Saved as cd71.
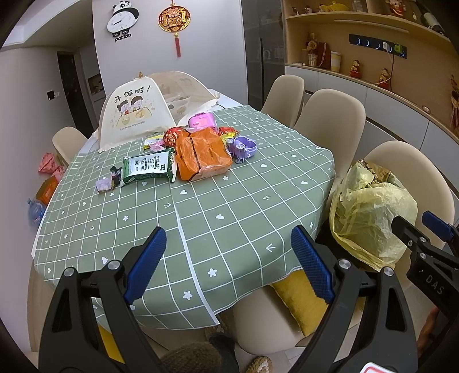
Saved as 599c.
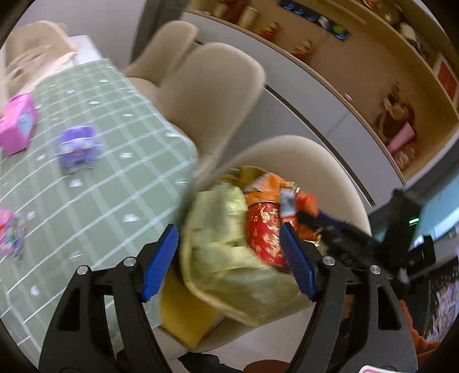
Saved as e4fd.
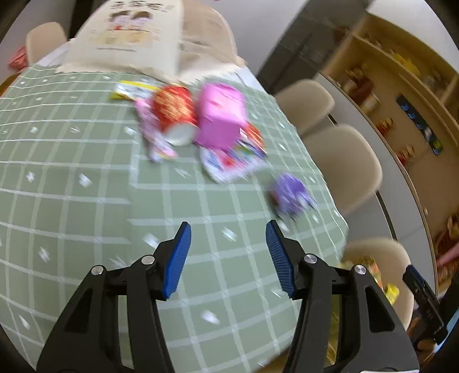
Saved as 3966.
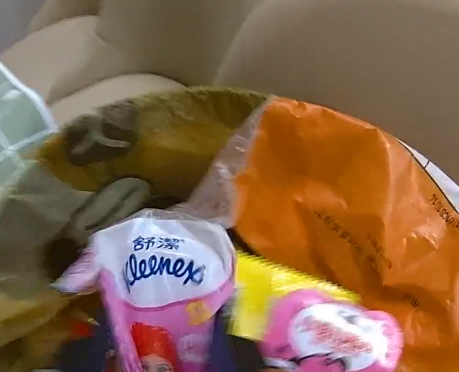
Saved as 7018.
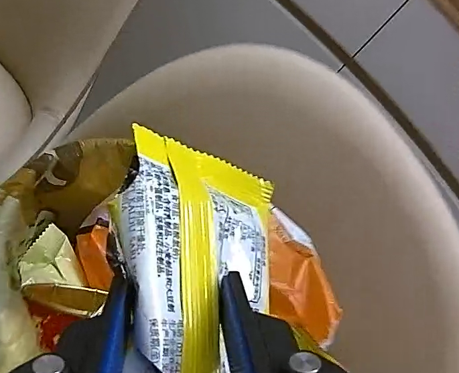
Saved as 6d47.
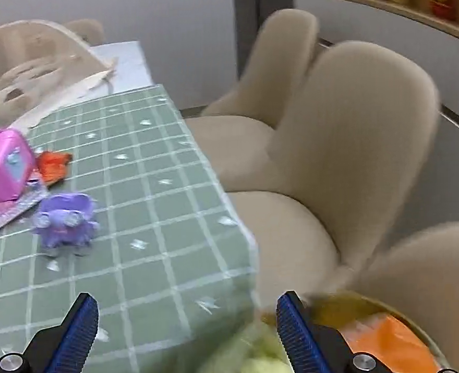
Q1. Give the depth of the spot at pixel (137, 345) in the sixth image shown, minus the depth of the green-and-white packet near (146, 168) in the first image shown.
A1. -16.0 centimetres

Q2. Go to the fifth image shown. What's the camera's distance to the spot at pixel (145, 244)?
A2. 10.6 centimetres

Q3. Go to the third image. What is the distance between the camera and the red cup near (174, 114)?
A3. 22.9 centimetres

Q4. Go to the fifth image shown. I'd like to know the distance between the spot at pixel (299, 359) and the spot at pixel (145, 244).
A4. 5.1 centimetres

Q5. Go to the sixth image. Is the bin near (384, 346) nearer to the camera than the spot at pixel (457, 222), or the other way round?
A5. The bin near (384, 346)

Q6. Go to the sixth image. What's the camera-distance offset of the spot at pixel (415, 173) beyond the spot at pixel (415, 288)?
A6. 23.6 centimetres

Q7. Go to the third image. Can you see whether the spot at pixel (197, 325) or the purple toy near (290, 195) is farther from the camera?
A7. The purple toy near (290, 195)

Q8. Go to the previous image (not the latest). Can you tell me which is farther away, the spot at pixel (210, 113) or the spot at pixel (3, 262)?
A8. The spot at pixel (210, 113)

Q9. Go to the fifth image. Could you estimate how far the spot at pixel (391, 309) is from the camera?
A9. 27.1 centimetres

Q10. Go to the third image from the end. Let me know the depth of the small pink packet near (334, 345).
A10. 7.9 centimetres

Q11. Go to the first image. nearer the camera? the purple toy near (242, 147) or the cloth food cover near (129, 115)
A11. The purple toy

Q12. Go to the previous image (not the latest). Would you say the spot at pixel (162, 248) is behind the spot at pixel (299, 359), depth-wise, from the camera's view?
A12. Yes

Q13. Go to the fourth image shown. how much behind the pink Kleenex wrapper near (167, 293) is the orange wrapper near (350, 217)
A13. 3.2 centimetres

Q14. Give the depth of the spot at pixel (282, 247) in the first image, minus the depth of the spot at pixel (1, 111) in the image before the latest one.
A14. -35.8 centimetres

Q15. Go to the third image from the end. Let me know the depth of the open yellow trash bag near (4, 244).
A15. 10.0 centimetres

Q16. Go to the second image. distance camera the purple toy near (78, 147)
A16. 17.6 centimetres

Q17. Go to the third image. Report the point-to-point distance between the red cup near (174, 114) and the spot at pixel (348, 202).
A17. 72.1 centimetres

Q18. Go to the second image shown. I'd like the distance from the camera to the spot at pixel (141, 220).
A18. 21.3 centimetres

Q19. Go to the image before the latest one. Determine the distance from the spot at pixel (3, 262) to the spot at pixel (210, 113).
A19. 18.3 centimetres

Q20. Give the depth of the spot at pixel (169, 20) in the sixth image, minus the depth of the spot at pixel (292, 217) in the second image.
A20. 167.4 centimetres

